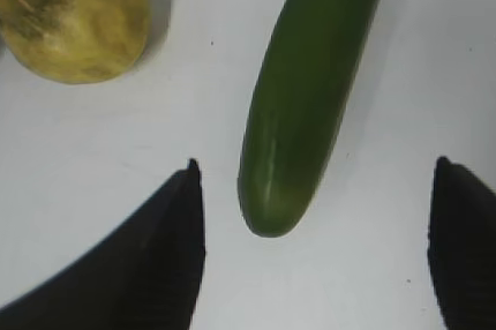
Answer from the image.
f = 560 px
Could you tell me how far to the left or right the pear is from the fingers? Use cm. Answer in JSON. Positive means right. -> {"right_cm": -12}
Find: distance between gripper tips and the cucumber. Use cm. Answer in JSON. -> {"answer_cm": 16}
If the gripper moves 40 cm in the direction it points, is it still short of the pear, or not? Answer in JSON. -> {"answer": false}
